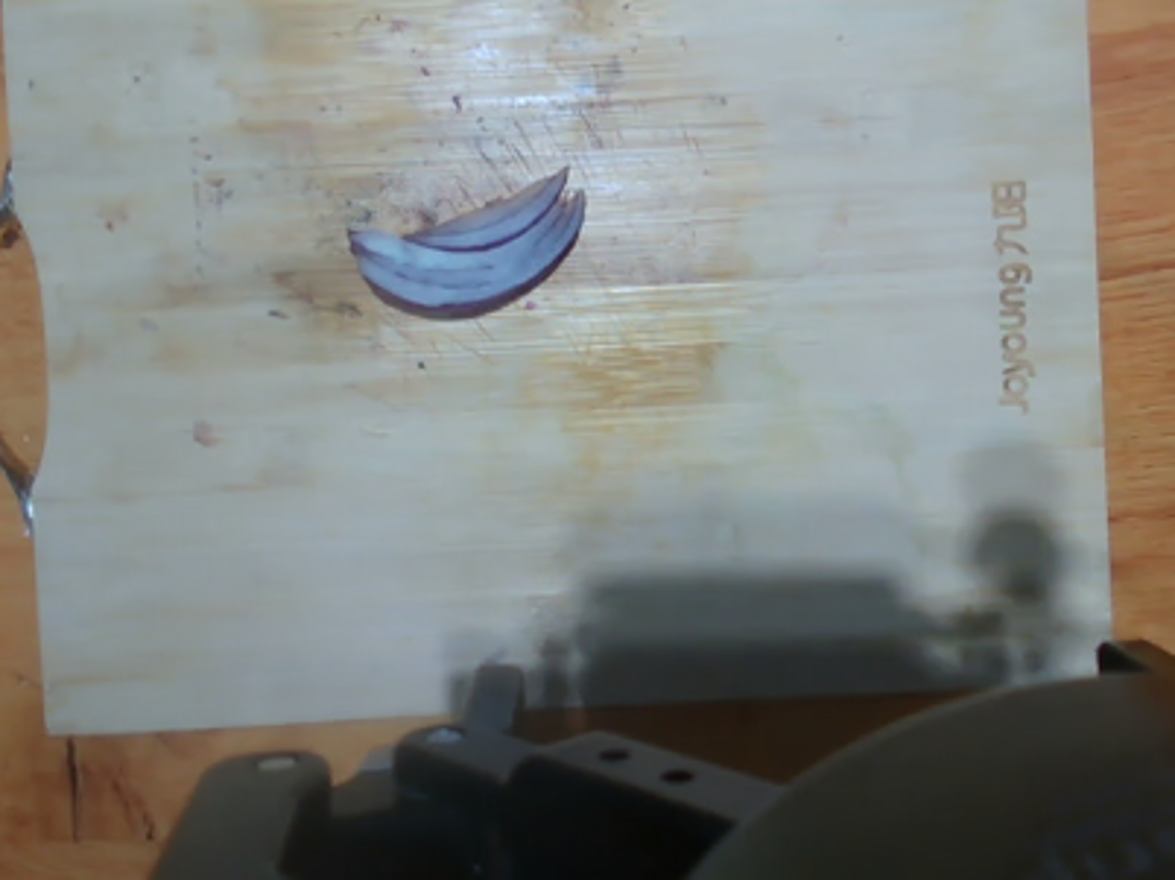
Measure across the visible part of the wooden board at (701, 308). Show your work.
Real size ~ 32.3 cm
Edge pixels: (47, 344), (1095, 287)
Apparent size = sqrt((1095 - 47)**2 + (344 - 287)**2) = 1050 px
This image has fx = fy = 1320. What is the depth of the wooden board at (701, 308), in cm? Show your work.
Distance = focal length * real size / apparent size = 1320 * 32.3 / 1050 = 40.6 cm
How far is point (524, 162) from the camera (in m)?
0.405
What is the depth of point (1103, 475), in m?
0.411
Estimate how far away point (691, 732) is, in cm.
41.8
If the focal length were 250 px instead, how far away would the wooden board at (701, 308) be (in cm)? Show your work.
Distance = focal length * real size / apparent size = 250 * 32.3 / 1050 = 7.7 cm
